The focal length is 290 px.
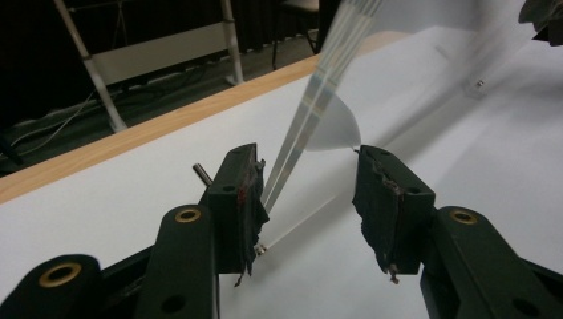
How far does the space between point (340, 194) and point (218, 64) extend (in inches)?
89.99

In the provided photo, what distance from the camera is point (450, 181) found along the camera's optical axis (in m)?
0.218

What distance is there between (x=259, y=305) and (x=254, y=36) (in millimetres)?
2460

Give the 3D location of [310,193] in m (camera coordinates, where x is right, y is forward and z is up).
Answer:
(0.021, 0.218, -0.025)

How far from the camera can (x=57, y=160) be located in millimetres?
310

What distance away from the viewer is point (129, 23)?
1692mm

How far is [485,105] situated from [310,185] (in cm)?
22.3

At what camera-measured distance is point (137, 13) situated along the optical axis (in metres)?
1.692

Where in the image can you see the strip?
(319, 105)

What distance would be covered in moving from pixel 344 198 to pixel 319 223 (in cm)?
3.0

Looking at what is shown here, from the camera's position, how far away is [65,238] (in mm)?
202

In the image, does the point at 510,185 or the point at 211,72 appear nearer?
the point at 510,185

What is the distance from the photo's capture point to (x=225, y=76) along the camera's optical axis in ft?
6.846

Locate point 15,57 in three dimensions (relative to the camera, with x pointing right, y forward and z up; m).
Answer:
(-1.404, 1.511, 0.538)

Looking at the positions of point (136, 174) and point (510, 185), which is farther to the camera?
point (136, 174)

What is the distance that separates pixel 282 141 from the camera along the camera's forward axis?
27.7 centimetres

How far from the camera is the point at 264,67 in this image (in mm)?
2164
